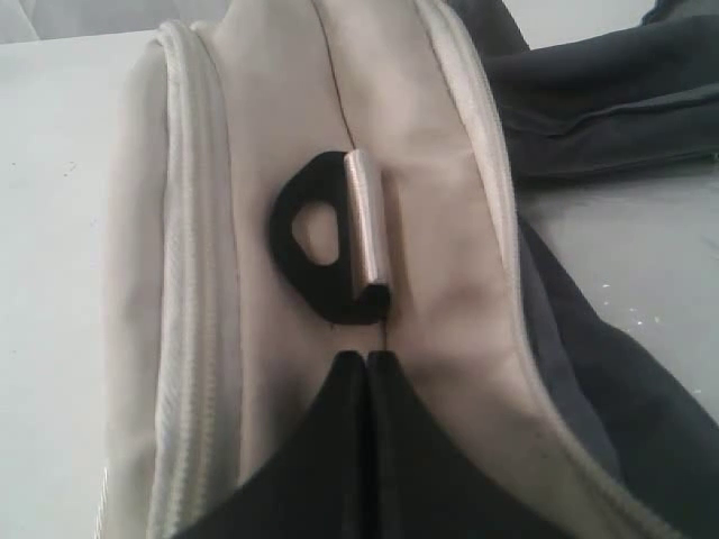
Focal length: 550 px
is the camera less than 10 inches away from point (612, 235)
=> no
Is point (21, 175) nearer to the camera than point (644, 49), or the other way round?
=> point (644, 49)
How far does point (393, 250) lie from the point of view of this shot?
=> 6.3 inches
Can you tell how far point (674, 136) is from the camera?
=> 11.0 inches
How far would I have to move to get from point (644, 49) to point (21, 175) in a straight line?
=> 17.4 inches
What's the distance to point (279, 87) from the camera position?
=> 7.4 inches
